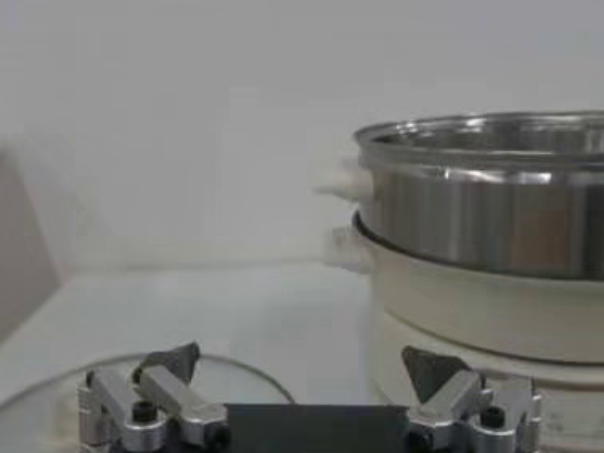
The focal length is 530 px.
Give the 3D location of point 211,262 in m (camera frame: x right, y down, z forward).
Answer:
(-0.136, 0.054, 0.788)

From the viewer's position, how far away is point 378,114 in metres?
0.750

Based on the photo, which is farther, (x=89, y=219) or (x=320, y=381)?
(x=89, y=219)

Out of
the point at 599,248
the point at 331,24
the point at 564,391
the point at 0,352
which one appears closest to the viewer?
the point at 599,248

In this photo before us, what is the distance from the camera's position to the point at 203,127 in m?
0.748

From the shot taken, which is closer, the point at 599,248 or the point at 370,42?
the point at 599,248

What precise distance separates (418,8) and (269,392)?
21.12 inches

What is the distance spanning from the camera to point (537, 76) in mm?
742

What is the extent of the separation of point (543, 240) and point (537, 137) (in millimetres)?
273

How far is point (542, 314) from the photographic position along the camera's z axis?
313mm

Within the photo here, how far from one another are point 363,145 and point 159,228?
46.4cm

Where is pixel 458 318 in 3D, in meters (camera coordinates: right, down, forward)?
(0.100, 0.059, 0.342)

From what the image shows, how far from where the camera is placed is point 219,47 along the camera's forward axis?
725 millimetres

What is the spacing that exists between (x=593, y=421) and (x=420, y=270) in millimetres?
137

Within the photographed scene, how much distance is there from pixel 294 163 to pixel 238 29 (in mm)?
197

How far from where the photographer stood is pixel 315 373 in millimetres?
509

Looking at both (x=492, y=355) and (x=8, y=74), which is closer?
(x=492, y=355)

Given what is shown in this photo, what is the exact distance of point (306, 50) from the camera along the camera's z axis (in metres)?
0.728

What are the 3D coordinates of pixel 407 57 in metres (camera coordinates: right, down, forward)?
(0.143, -0.232, 0.733)

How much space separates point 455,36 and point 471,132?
0.839 feet

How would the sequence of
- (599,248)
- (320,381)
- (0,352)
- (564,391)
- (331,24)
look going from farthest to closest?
(331,24) > (0,352) > (320,381) > (564,391) > (599,248)

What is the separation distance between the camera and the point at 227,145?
755 millimetres

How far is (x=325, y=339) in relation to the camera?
0.568m
